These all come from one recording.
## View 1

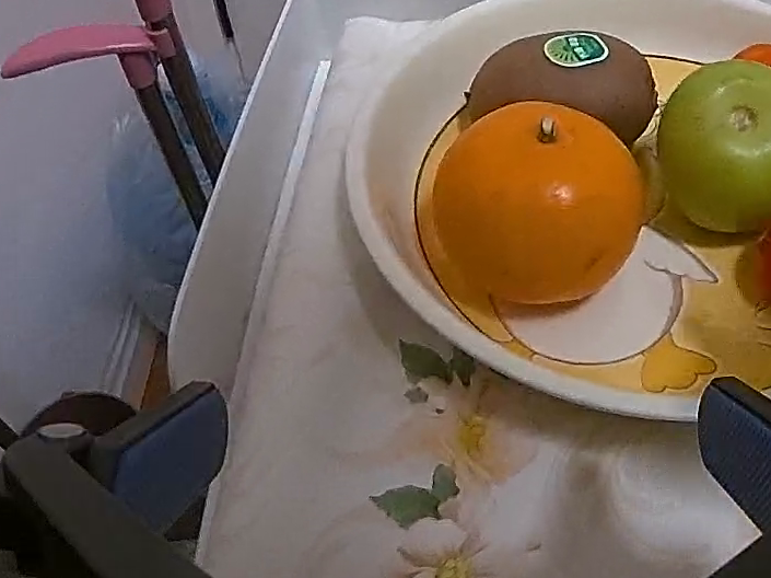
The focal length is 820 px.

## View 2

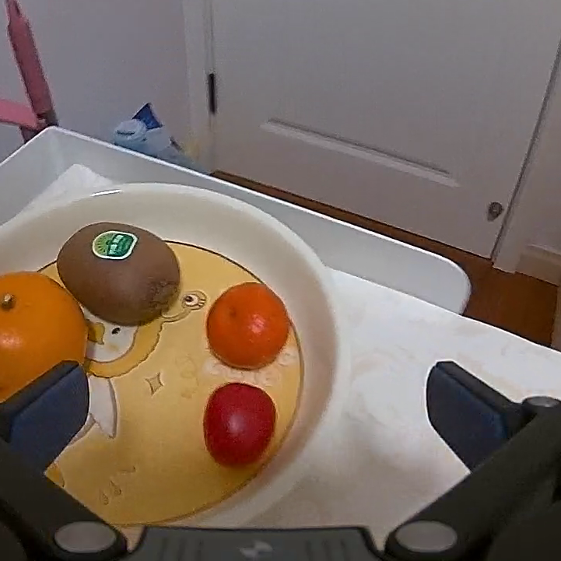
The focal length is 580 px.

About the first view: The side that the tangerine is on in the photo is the right.
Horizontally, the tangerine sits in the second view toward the left.
